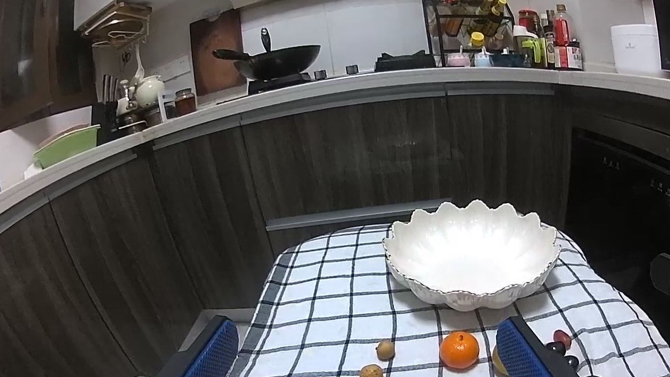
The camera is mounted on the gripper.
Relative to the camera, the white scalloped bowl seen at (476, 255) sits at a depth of twenty-one inches.
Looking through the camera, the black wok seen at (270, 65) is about thirty-seven inches away.
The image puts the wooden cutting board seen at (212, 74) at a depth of forty-eight inches.
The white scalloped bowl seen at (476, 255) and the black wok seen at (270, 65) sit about thirty-five inches from each other.
